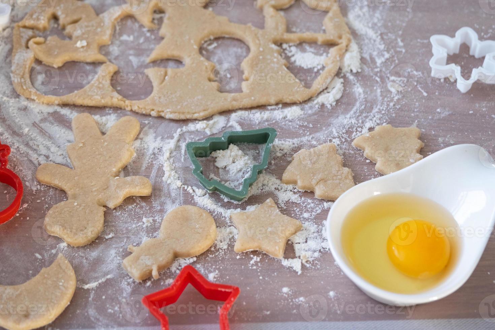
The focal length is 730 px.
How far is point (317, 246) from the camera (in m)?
0.47
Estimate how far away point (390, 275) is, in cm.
44.7
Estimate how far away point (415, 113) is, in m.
0.54
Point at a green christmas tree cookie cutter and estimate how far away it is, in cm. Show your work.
Pixel: (224, 145)
Opposite edges: (192, 173), (275, 136)
Apparent size = √((275 - 192)² + (173 - 136)²) = 91 px
Real size ≈ 6.3 cm
Depth = focal length · real size / apparent size = 730 · 6.3 / 91 = 50.5 cm
